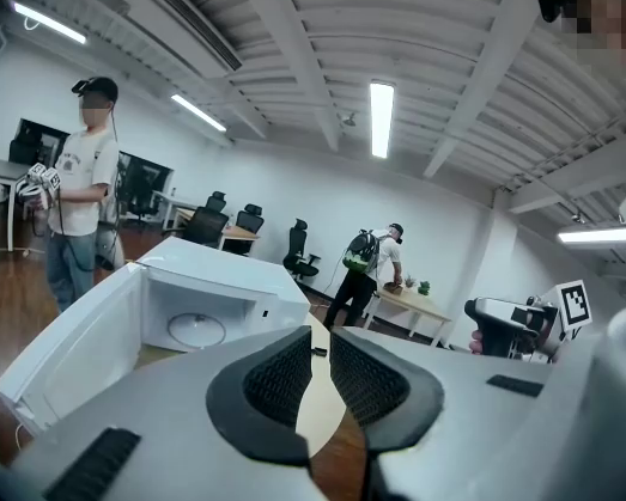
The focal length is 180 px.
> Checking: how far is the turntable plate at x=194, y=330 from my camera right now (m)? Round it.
Measured from the camera, the turntable plate at x=194, y=330 is 0.50 m away.
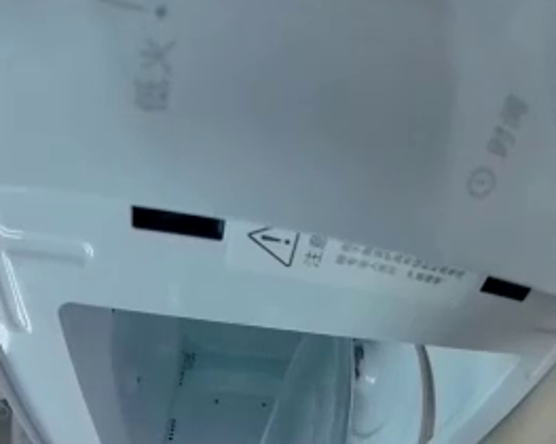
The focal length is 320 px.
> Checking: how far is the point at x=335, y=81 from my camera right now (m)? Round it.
Measured from the camera, the point at x=335, y=81 is 0.05 m away.
